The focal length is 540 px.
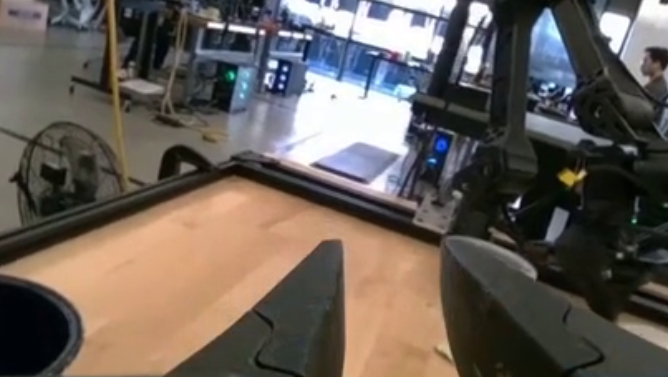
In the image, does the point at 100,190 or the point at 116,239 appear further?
the point at 100,190

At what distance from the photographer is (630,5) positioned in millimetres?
4660

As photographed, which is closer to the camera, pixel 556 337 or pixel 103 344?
pixel 556 337

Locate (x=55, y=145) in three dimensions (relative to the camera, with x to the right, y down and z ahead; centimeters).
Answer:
(-94.1, -14.7, 181.0)

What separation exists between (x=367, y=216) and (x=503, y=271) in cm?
70.4

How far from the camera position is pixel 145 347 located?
40.1 centimetres

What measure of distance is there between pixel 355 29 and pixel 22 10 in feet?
11.437

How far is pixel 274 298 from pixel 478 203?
2.295 feet

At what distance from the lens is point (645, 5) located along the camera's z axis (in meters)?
4.622

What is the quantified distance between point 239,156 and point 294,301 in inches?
31.36

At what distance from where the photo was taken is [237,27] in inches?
189.52

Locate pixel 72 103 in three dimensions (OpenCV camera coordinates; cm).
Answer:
(-211.7, -68.6, 431.3)

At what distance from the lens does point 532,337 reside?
2.62 inches

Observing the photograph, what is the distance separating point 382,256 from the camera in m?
0.675

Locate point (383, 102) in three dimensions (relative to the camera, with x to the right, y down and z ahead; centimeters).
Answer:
(47.1, -81.8, 504.3)

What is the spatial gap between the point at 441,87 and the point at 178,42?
3.674m

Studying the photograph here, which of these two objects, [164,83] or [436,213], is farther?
[164,83]

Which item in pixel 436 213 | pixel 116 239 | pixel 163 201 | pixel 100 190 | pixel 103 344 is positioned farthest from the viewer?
pixel 100 190

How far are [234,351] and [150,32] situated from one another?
16.267 feet

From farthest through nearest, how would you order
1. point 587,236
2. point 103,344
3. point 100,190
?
point 100,190
point 587,236
point 103,344

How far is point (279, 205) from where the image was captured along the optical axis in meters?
0.757

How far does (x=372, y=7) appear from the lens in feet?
16.556

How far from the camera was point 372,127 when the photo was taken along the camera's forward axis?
4828mm
